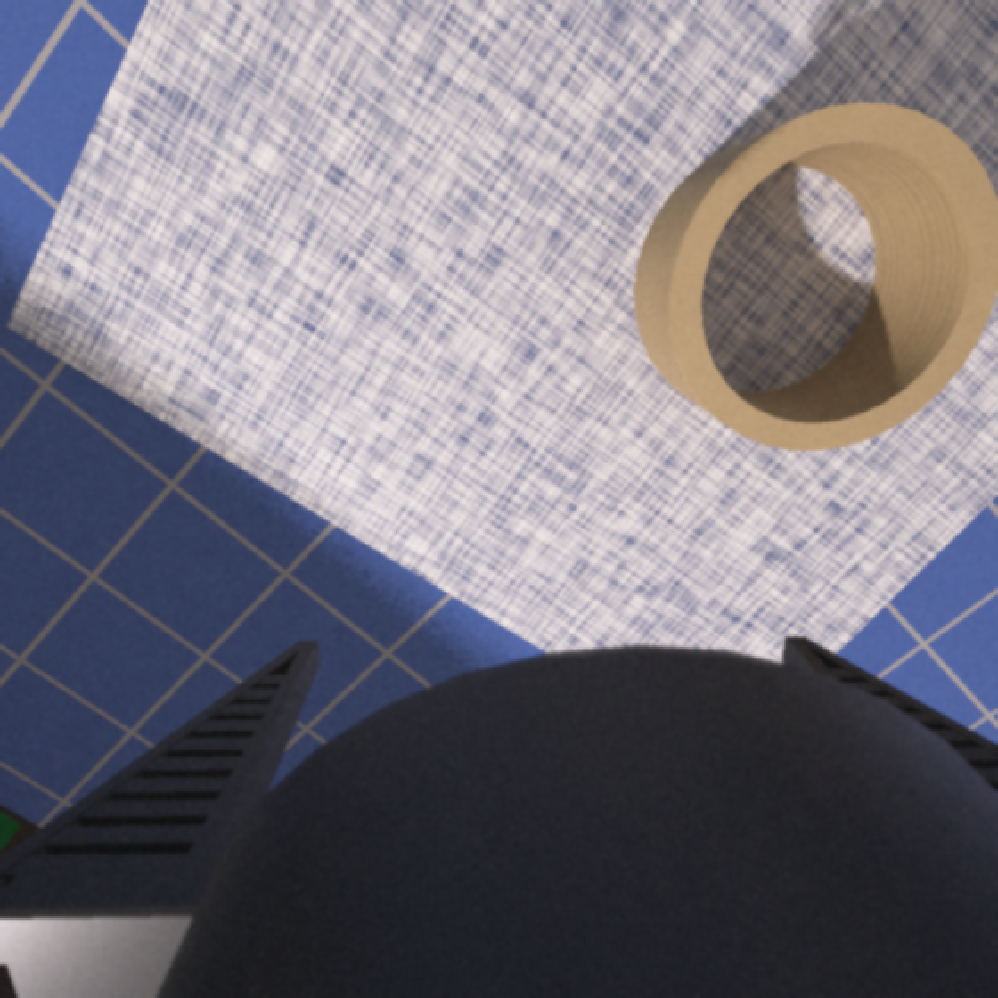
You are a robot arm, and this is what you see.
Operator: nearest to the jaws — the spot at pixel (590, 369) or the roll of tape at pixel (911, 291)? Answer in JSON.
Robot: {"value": "spot at pixel (590, 369)"}
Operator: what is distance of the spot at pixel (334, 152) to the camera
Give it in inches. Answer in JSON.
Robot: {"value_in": 8.4}
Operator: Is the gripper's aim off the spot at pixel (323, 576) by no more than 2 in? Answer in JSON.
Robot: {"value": false}
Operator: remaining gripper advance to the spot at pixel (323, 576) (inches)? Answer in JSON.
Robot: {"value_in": 5.9}
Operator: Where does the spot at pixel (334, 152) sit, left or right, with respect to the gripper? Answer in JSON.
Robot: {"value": "left"}
